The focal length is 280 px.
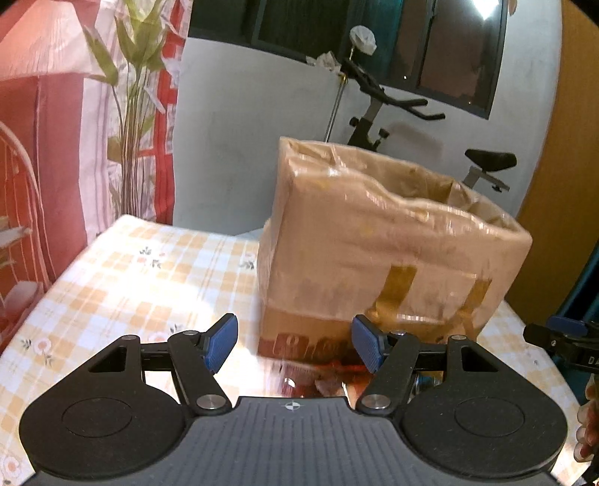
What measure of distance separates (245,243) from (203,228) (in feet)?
2.903

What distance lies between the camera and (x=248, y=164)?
1.336m

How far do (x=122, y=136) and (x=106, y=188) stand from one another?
11.6 centimetres

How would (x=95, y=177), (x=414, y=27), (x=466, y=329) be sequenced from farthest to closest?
1. (x=414, y=27)
2. (x=95, y=177)
3. (x=466, y=329)

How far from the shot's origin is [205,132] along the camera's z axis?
106.8 centimetres

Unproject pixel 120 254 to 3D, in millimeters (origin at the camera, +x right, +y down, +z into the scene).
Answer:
(-300, 1, 417)

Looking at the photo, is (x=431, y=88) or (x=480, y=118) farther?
(x=431, y=88)

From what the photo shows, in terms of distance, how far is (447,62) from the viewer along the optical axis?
114.2 centimetres

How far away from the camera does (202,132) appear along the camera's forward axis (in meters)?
1.057

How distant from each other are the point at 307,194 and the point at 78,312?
33.8 centimetres

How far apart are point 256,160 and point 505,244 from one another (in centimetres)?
129.1

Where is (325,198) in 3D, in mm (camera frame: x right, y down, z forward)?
(24, -42, 209)

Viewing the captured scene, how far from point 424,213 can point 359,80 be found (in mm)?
1184

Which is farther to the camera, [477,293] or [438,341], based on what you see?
[438,341]

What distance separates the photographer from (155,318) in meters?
0.326

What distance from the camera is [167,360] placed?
8.6 cm

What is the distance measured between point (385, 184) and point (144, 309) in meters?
0.392

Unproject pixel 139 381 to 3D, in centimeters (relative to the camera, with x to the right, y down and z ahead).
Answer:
(-4.3, 3.5, 6.3)

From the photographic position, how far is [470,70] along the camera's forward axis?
1.053 metres

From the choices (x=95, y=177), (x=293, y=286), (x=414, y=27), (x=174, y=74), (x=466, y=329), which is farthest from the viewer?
(x=414, y=27)

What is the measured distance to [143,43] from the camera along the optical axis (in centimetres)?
40.3

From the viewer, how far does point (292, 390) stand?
282 mm

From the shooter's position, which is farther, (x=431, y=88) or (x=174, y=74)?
(x=431, y=88)
